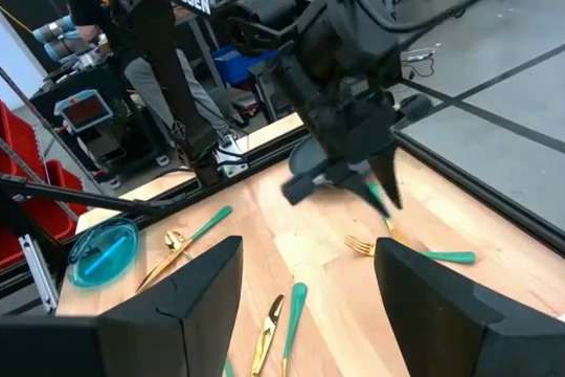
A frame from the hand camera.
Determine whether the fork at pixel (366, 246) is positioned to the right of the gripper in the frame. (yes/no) yes
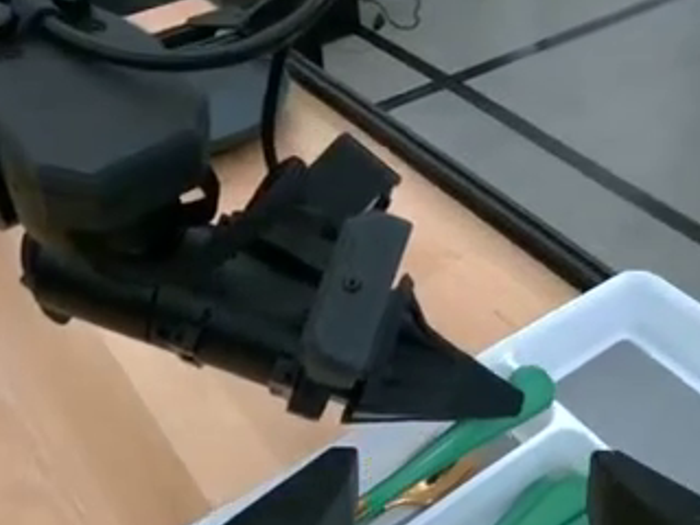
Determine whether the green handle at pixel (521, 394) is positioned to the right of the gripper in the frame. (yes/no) yes
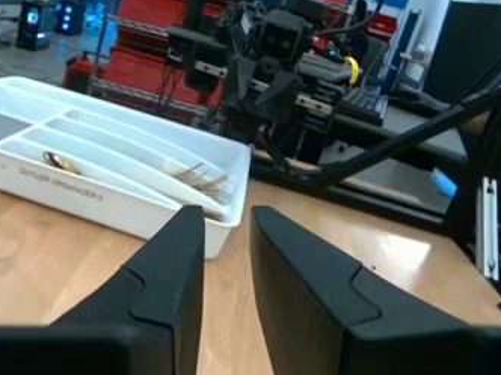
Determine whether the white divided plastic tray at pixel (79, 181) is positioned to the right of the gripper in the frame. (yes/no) no
